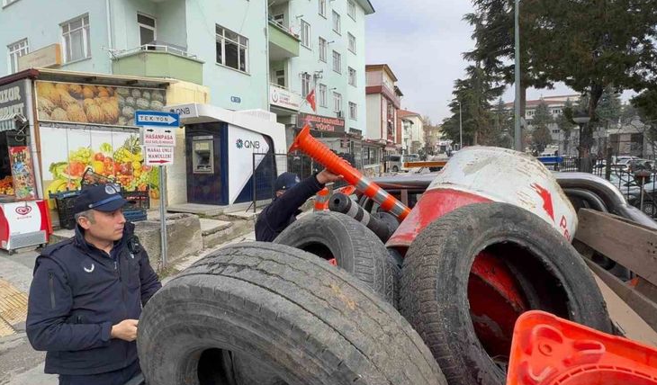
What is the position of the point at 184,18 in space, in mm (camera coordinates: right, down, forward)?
(-5261, -6373, 13526)

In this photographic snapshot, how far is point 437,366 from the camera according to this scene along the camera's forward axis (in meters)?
1.09

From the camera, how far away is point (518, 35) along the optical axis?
15.5 m

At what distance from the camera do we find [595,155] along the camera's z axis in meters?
19.3

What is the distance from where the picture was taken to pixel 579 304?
5.15 feet

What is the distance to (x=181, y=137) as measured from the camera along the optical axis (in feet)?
38.5

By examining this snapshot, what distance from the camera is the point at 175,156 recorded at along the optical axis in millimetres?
11630

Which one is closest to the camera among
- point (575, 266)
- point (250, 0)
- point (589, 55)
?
point (575, 266)

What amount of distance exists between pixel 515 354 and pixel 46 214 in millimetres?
9288

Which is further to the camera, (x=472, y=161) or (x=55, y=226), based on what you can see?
(x=55, y=226)

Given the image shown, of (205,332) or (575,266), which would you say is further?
(575,266)

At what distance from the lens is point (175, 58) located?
1248 cm

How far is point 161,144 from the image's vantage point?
5.87m

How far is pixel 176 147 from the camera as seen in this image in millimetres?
11577

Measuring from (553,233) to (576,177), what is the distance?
6.22 feet

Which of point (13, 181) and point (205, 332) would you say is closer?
point (205, 332)

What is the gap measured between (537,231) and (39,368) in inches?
172

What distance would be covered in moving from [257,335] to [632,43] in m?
17.6

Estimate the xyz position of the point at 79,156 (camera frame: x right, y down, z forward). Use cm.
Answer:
(-624, -92, 925)

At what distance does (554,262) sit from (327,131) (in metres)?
23.2

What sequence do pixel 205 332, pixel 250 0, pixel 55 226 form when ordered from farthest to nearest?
pixel 250 0 > pixel 55 226 > pixel 205 332

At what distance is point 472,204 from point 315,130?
2189cm

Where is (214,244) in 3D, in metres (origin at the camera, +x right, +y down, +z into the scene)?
(-2.59, 1.17, 8.54)
